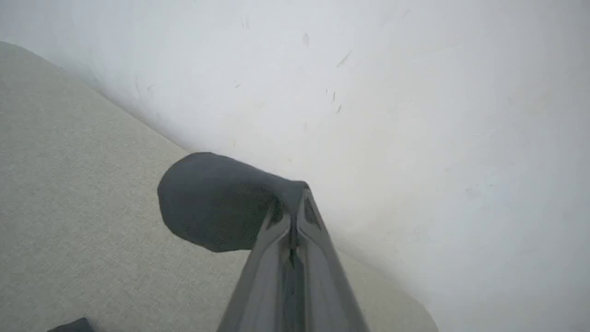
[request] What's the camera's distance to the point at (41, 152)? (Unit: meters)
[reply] It's about 0.300 m away.
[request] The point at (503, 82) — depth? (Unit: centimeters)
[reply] Close to 26.2 cm.
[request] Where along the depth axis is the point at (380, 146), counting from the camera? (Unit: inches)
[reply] Estimated at 14.6 in.
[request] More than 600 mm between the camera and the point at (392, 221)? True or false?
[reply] False
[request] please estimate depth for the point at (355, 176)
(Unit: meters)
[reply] 0.426 m from the camera.
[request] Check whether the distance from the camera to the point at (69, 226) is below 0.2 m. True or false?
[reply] False
